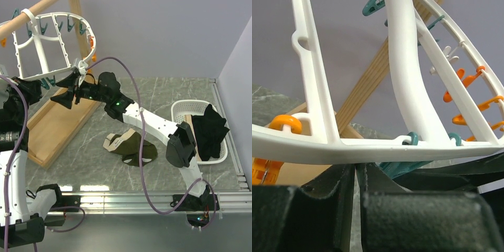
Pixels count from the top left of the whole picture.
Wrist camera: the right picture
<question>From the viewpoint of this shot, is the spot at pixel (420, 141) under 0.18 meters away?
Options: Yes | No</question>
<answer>Yes</answer>
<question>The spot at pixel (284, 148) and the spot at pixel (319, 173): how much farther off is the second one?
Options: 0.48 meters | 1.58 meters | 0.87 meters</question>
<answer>0.48 meters</answer>
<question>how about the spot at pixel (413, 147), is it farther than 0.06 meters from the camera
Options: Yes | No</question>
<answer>Yes</answer>
